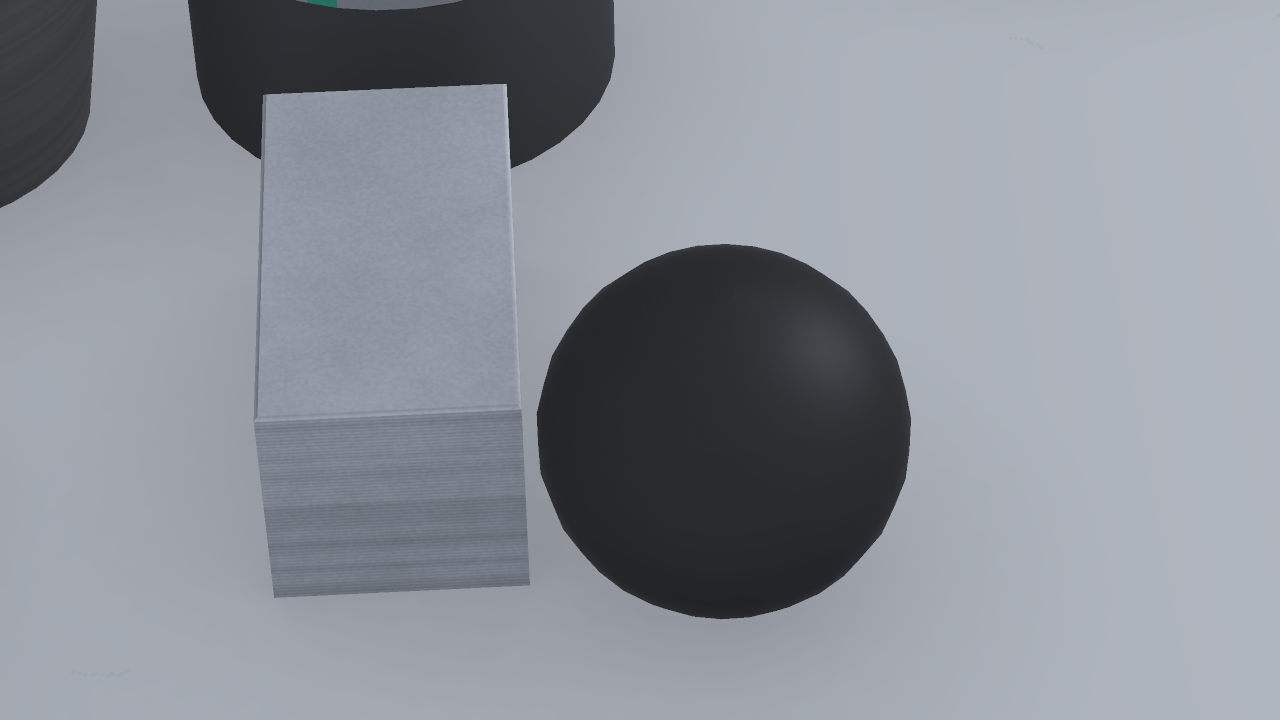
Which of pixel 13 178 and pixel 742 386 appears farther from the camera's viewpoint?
pixel 13 178

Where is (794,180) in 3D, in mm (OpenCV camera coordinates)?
(27, -31, 657)

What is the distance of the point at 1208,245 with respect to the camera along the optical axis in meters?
0.643

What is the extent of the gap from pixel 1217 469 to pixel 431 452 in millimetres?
130

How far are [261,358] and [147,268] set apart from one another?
8.1 cm

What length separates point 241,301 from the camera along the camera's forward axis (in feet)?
2.087

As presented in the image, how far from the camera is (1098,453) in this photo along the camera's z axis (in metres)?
0.607

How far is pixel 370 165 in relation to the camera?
600mm

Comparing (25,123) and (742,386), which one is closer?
(742,386)

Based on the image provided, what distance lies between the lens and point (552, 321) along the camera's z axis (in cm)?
63.1

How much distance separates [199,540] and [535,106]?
107mm

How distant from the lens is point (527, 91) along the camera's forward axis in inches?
25.63

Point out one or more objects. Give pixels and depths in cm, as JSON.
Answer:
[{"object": "block", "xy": [389, 343], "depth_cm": 57.0}]

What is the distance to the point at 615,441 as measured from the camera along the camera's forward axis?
0.548 metres

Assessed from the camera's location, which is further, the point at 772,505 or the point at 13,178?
the point at 13,178

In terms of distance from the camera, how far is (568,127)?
2.183ft

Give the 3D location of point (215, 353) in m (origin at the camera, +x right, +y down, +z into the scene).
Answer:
(-0.071, -0.001, 0.627)

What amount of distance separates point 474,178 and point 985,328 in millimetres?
93
